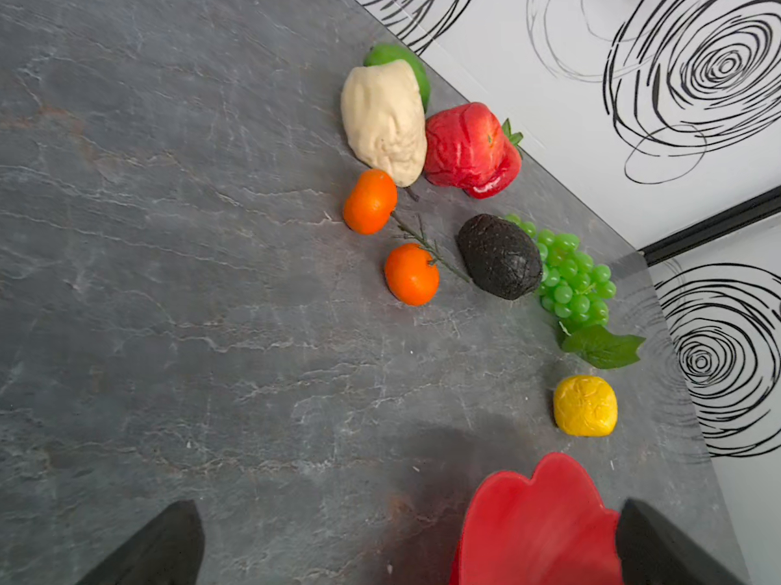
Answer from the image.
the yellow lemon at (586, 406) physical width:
2 in.
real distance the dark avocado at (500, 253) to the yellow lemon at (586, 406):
6 in.
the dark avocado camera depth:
14 in.
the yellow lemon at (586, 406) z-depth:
15 in.
